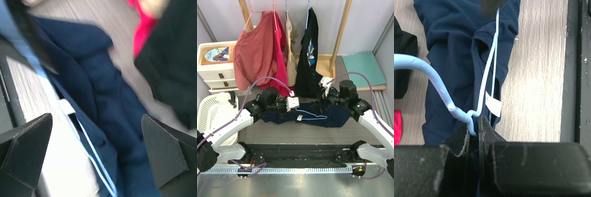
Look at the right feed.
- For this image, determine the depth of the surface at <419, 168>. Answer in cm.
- 2.9 centimeters
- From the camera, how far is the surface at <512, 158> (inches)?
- 1.3 inches
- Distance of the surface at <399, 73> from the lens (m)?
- 0.312 meters
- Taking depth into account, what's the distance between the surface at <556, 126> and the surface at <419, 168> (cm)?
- 30.6 centimeters
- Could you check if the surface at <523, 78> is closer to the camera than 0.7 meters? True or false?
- true
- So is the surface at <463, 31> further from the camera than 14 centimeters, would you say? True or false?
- true
